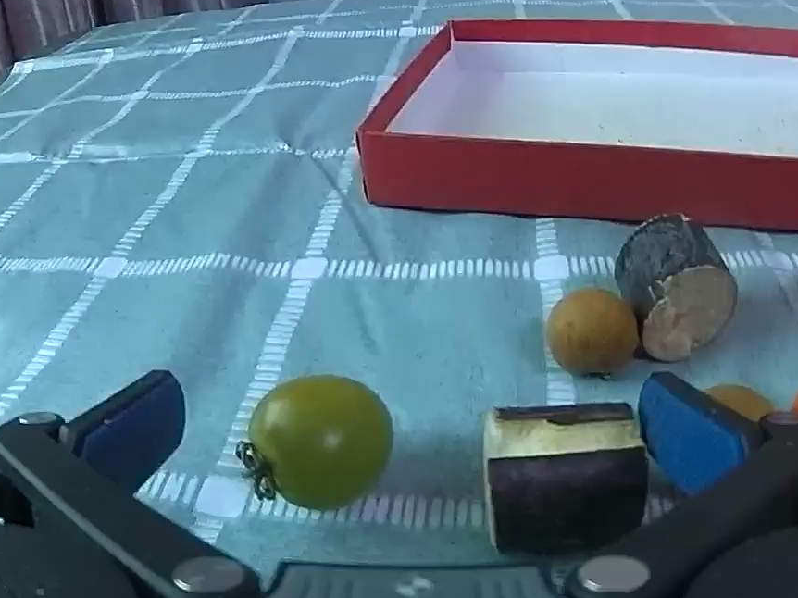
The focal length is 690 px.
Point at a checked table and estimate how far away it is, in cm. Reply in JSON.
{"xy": [63, 143], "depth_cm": 39.5}
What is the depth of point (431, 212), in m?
0.288
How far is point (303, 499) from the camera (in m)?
0.156
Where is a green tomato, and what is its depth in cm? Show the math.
Location: (322, 441)
Edges: (247, 425), (389, 458)
Apparent span = √((389 - 247)² + (458 - 425)²) = 146 px
Real span ≈ 3.5 cm
Distance = focal length · real span / apparent span = 690 · 3.5 / 146 = 16.5 cm
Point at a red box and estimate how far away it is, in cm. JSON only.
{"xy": [702, 189], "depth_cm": 25.0}
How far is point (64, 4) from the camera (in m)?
0.860
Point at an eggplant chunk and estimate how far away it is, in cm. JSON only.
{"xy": [565, 476], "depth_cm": 13.0}
